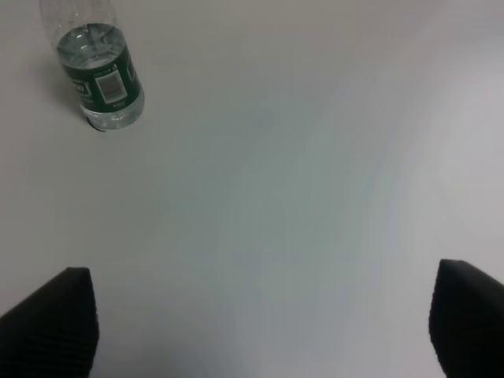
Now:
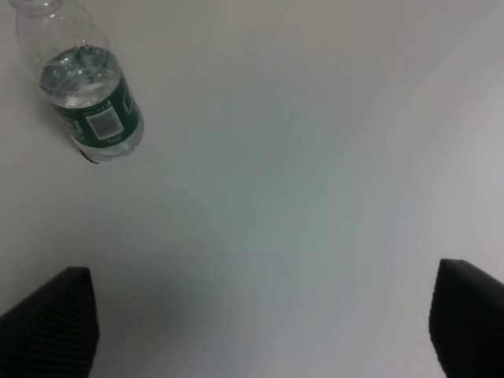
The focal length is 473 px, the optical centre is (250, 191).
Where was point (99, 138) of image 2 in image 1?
[106, 101]
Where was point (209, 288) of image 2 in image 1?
[203, 223]
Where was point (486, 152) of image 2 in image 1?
[440, 111]
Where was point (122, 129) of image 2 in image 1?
[126, 94]
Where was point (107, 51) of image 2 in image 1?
[114, 23]
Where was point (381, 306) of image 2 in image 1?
[354, 230]
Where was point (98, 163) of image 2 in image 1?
[103, 131]
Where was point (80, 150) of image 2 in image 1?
[87, 119]
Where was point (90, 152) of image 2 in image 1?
[97, 119]
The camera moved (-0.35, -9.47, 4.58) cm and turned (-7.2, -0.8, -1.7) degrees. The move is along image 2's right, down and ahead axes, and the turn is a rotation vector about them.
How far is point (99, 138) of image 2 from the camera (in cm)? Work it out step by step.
In image 1: (106, 101)
Lens distortion: small
With the camera's turn undone = (106, 101) rotated by (7.2, 0.8, 1.7) degrees = (112, 34)
Disparity in y = 34 − 138 = -104 px
Pixels from centre = 34 − 191 = -157 px
Depth = (focal length × move down − pixels from centre × move ahead) ÷ disparity = (473 × (-9.47) − (-157) × 4.58) ÷ (-104) = (-4479.31 − (-719.06)) ÷ (-104) = -3760.25 ÷ (-104) = 36.2 cm
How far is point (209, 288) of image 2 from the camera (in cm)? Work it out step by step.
In image 1: (203, 223)
Lens distortion: small
With the camera's turn undone = (203, 223) rotated by (7.2, 0.8, 1.7) degrees = (210, 162)
Disparity in y = 162 − 288 = -126 px
Pixels from centre = 162 − 191 = -29 px
Depth = (focal length × move down − pixels from centre × move ahead) ÷ disparity = (473 × (-9.47) − (-29) × 4.58) ÷ (-126) = (-4479.31 − (-132.82)) ÷ (-126) = -4346.49 ÷ (-126) = 34.5 cm
